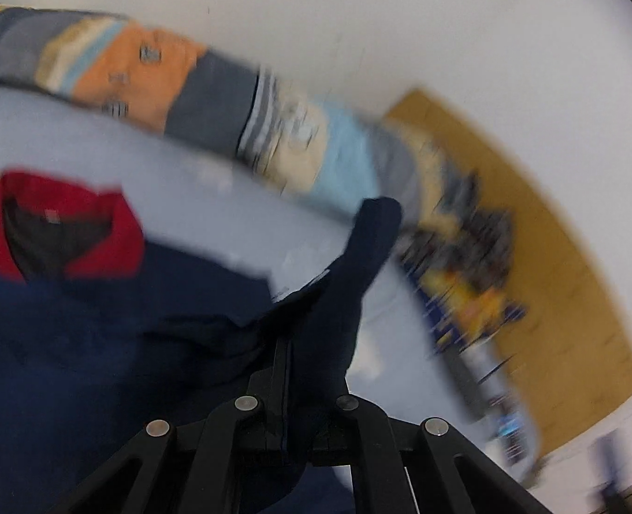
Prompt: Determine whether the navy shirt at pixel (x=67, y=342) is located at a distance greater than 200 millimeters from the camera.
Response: No.

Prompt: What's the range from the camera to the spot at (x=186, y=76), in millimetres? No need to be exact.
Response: 323 millimeters.

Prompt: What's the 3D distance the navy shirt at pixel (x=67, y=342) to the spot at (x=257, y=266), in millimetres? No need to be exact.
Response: 203 millimeters.

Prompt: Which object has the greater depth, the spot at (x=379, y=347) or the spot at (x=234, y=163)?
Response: The spot at (x=234, y=163).

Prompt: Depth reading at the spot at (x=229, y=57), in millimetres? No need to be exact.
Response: 361 millimeters.

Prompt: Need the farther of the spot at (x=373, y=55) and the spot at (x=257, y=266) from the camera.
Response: The spot at (x=373, y=55).

